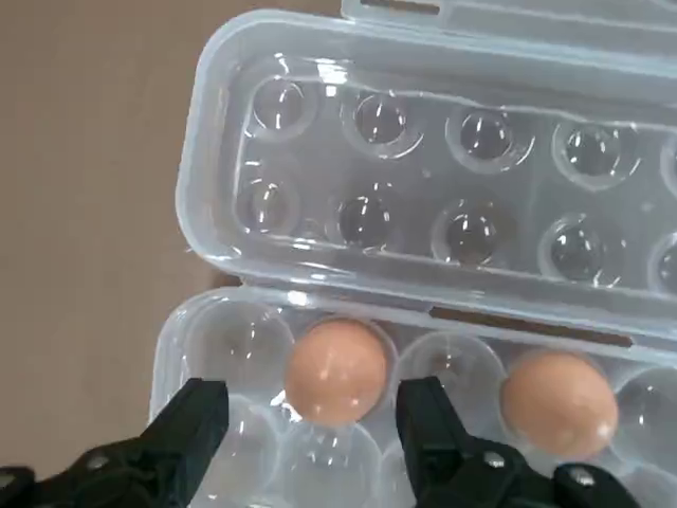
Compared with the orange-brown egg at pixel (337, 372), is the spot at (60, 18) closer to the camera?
No.
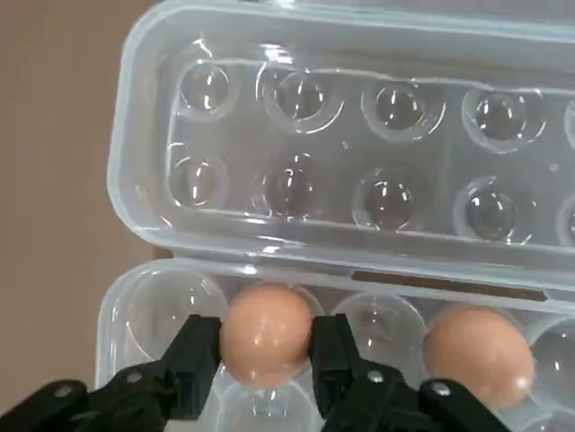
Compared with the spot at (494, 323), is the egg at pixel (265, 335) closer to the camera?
Yes.
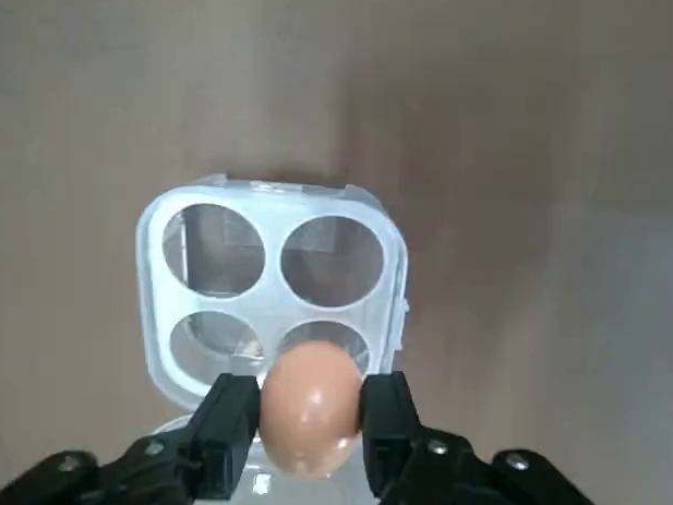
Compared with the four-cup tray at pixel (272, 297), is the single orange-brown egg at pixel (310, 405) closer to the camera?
Yes.
